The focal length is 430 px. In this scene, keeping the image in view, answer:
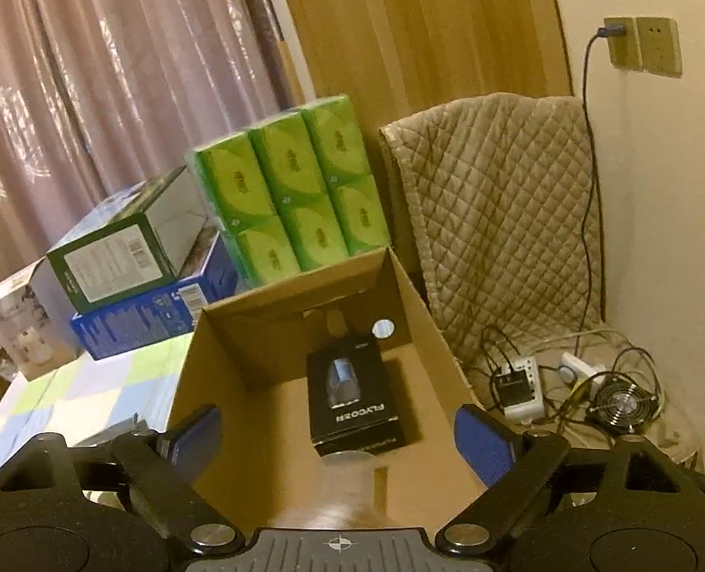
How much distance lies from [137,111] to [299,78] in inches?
32.15

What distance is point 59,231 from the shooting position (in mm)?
1526

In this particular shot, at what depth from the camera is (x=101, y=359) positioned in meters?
0.672

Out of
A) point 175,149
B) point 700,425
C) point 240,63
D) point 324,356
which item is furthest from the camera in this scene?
point 175,149

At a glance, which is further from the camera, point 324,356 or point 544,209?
point 544,209

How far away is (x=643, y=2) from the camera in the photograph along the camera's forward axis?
43.8 cm

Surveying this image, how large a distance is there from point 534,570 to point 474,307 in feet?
2.667

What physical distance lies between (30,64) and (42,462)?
1.866m

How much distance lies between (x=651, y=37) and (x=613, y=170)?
0.296m

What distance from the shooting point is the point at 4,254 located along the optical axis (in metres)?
1.507

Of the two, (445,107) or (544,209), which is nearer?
(445,107)

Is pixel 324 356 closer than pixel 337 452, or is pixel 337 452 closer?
pixel 337 452

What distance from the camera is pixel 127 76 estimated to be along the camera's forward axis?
130.9 cm

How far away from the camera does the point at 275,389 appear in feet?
1.625

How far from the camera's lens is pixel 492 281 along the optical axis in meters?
0.818

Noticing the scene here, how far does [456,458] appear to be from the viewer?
1.166 feet

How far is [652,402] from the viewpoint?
63.1 cm

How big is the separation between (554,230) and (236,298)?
637 millimetres

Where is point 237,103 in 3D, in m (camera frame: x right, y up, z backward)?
(-0.400, 0.651, -1.397)

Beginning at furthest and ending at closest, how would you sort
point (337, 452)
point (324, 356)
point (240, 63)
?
point (240, 63) → point (324, 356) → point (337, 452)

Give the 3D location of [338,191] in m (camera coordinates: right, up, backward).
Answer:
(-0.021, 0.146, -0.659)

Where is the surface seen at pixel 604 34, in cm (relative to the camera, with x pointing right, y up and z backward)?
(40.2, 40.6, -51.9)

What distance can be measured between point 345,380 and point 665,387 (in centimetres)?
68.7
